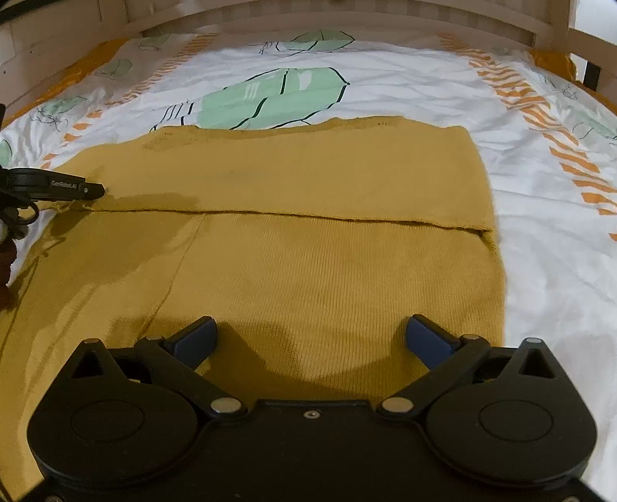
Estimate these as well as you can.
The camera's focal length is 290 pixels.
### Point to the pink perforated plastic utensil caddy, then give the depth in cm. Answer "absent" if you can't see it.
absent

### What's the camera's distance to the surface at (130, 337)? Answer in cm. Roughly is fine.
about 13 cm

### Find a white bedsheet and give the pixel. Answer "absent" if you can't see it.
(387, 82)

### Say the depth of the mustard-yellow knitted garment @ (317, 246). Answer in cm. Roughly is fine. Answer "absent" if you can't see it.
about 16 cm

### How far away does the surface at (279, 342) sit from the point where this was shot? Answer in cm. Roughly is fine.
about 13 cm

